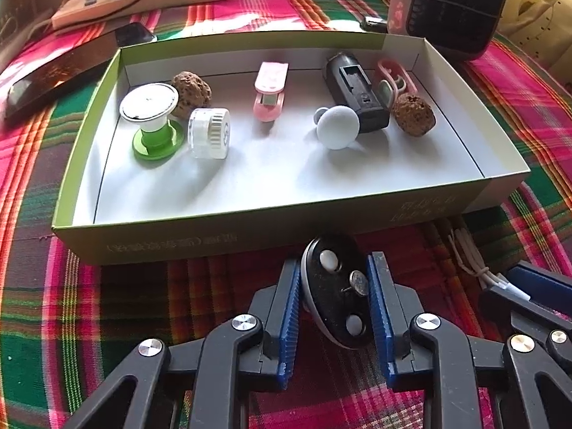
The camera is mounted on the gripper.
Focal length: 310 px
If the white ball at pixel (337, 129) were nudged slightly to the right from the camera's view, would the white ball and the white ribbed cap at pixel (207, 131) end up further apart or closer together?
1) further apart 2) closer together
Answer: 1
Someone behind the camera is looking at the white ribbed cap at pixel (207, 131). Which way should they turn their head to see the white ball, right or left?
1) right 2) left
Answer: 1
